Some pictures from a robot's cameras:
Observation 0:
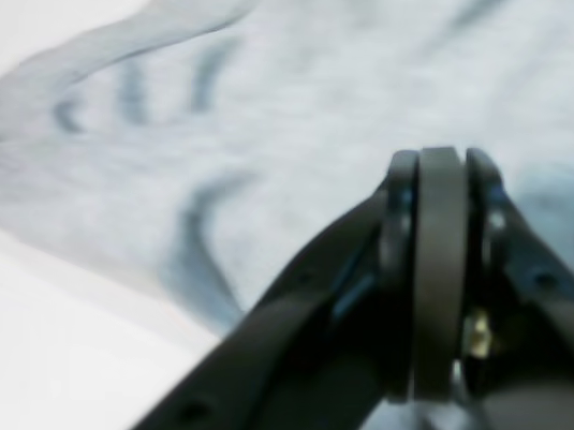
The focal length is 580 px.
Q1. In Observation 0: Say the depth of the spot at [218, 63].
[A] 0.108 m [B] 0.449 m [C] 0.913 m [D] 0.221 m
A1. D

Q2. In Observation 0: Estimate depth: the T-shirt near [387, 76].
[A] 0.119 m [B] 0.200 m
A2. B

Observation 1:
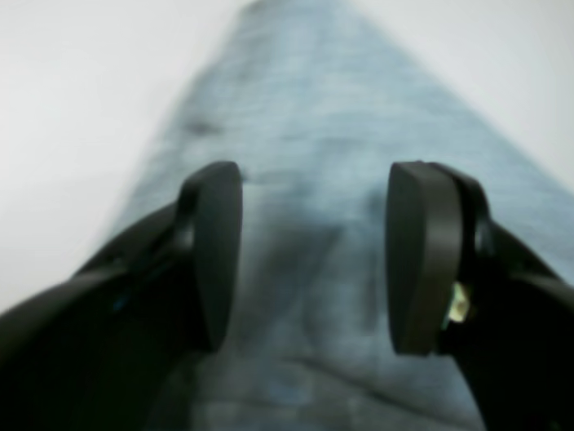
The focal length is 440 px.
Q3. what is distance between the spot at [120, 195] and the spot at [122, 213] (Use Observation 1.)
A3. 0.006 m

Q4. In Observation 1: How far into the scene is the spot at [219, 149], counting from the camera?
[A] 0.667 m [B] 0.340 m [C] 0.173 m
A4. C

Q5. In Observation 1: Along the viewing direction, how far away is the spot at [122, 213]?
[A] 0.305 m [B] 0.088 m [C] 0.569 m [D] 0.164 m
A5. D

